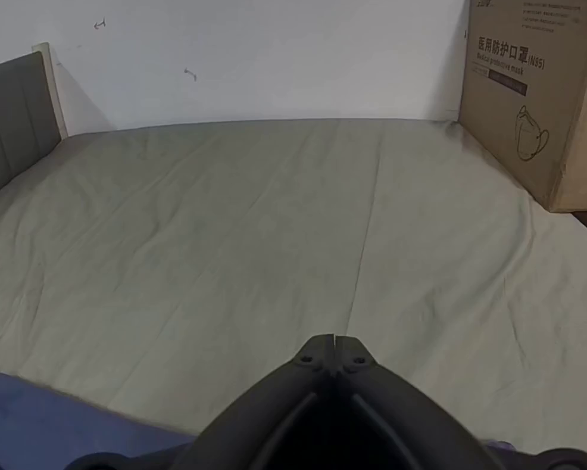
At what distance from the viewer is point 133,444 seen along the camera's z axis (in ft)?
0.898

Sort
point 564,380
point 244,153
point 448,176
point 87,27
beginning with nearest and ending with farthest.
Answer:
1. point 564,380
2. point 448,176
3. point 244,153
4. point 87,27

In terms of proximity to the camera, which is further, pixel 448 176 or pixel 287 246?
pixel 448 176

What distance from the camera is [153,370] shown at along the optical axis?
35.5 centimetres

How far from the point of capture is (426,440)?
0.193 ft

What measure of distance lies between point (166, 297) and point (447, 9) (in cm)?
111.1

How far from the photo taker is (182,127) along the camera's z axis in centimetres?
105.9

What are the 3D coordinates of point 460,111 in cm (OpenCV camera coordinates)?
(57.8, -42.3, 102.5)

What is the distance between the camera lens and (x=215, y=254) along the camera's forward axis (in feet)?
1.714

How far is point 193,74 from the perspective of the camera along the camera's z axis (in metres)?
1.026

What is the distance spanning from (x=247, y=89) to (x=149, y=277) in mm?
791

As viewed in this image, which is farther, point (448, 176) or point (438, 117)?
point (438, 117)

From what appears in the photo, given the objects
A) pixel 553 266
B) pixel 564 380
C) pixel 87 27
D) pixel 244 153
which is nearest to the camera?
pixel 564 380

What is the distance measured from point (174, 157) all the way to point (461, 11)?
0.996 m

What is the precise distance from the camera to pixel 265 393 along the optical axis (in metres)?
0.081

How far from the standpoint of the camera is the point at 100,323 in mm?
409

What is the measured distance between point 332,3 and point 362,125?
40.4 centimetres

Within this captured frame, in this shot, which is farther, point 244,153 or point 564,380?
point 244,153

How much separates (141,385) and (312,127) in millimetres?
849

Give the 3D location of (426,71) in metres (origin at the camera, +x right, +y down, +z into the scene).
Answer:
(0.438, -0.541, 0.978)

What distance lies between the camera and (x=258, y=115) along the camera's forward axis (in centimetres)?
110.1

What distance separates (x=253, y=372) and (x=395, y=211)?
38.4 cm

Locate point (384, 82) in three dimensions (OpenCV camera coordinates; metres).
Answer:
(0.297, -0.502, 1.013)
